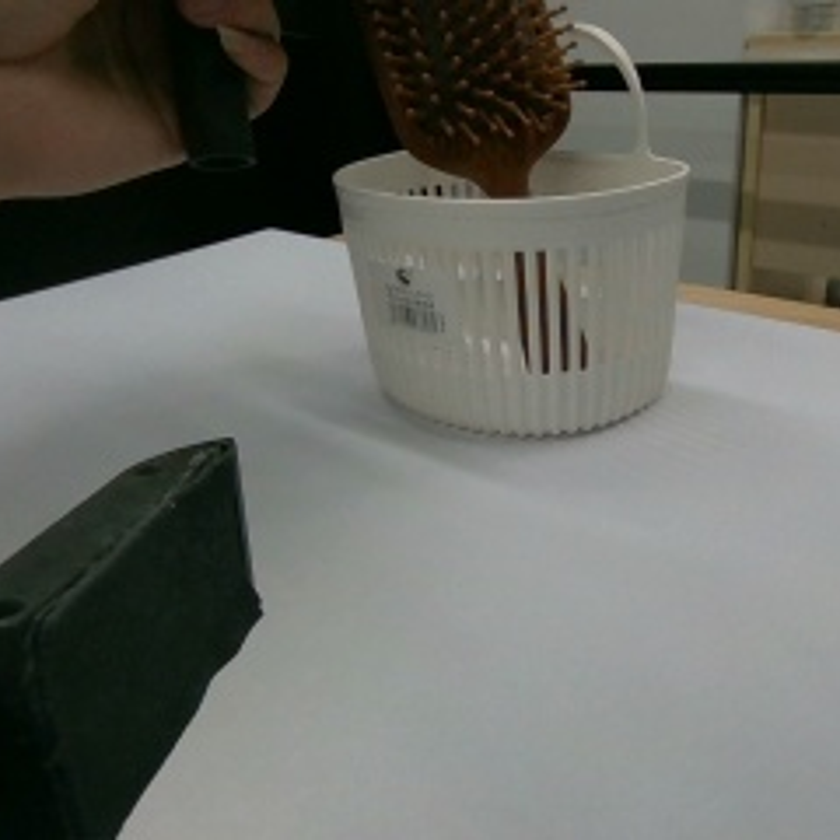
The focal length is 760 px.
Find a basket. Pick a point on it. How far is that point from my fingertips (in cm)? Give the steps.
Where the fingertips would meet: at (590, 478), depth ≈ 11.2 cm
Basket: at (512, 288), depth ≈ 29.0 cm
Forward = object depth − fingertip depth = 29.0 − 11.2 = 17.8 cm
Right of the fingertips ≈ -1.5 cm
Down from the fingertips ≈ -5.9 cm
Total distance = √(forward² + right² + down²) = √(17.8² + (-1.5)² + (-5.9)²) = 18.8 cm
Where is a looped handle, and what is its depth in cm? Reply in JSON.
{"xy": [631, 82], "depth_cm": 33.3}
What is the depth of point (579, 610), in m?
0.231
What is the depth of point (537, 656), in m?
0.215
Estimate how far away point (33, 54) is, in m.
0.239
